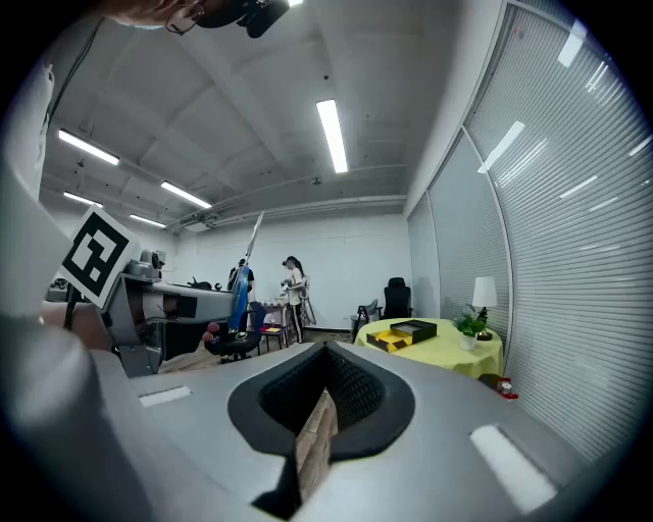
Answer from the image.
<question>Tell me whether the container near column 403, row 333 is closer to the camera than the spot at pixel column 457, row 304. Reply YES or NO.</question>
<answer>YES.</answer>
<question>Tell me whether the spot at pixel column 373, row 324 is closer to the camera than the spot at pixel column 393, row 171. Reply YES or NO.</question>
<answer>YES.</answer>
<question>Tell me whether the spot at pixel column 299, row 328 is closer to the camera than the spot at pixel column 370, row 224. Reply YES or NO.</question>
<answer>YES.</answer>
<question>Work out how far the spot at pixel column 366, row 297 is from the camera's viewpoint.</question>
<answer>313 centimetres or so.</answer>
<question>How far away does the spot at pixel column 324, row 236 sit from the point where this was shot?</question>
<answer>The spot at pixel column 324, row 236 sits about 353 centimetres away.</answer>
